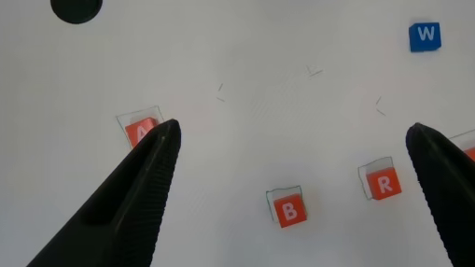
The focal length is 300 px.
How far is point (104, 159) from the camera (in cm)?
33.5
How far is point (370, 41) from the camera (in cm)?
35.4
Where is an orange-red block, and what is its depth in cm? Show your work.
Location: (137, 130)
Edges: (129, 137), (150, 117)
Size in the image = sqrt((150 - 129)**2 + (137 - 117)**2) = 29 px
Actual size ~ 3.1 cm
Depth = focal length * actual size / size in the image = 300 * 3.1 / 29 = 32.1 cm
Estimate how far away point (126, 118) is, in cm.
33.9
